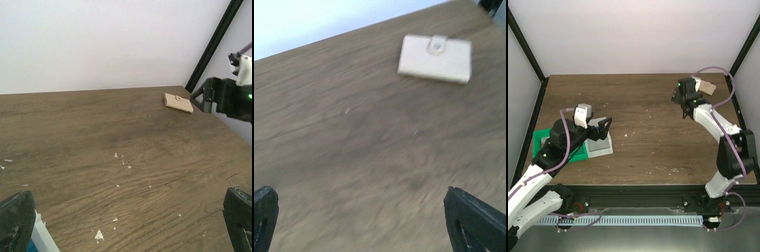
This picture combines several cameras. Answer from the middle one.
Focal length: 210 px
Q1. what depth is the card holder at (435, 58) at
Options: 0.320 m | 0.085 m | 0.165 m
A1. 0.320 m

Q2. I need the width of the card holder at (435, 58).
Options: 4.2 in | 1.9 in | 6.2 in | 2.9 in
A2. 4.2 in

